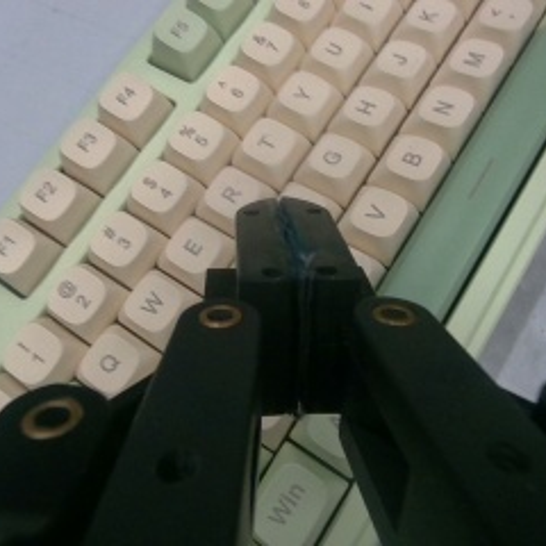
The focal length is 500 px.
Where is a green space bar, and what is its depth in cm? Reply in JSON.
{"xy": [437, 255], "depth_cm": 12.6}
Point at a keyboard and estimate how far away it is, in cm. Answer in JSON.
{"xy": [410, 112], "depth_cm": 14.4}
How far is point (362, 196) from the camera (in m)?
0.133
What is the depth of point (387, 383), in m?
0.067
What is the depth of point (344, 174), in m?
0.136
